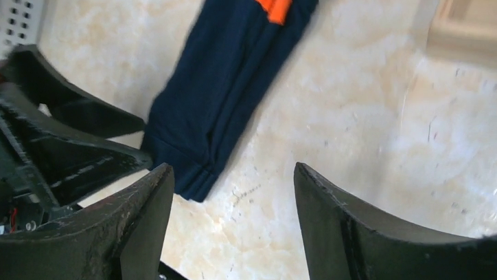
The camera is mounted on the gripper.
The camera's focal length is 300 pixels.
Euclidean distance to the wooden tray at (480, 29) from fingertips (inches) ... 5
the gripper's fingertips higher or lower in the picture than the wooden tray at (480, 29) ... lower
